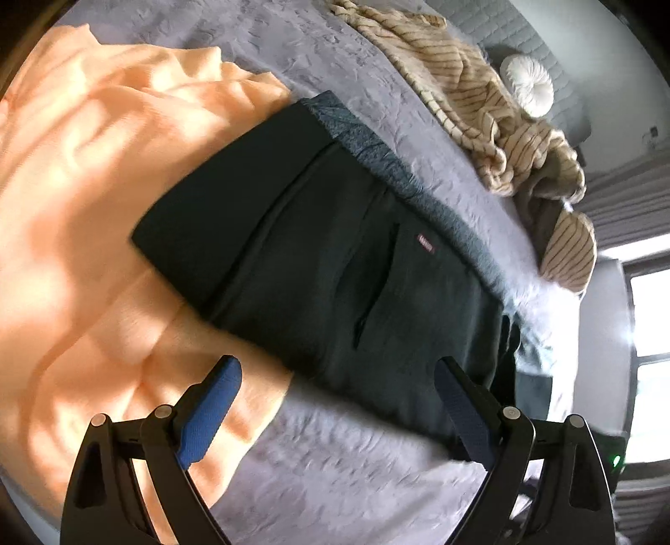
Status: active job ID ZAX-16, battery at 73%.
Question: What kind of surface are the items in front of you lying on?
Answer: A bed with a greyish bedspread

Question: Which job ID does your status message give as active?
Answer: The active job ID is ZAX-16.

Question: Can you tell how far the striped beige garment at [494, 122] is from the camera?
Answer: Roughly 0.329 m

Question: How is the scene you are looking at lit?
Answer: Daylight from a window

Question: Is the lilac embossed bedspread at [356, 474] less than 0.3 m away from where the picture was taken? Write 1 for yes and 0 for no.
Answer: 1

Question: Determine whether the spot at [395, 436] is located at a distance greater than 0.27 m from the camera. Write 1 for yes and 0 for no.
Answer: 0

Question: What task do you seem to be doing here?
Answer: I seem to be handling or folding clothes on a bed.

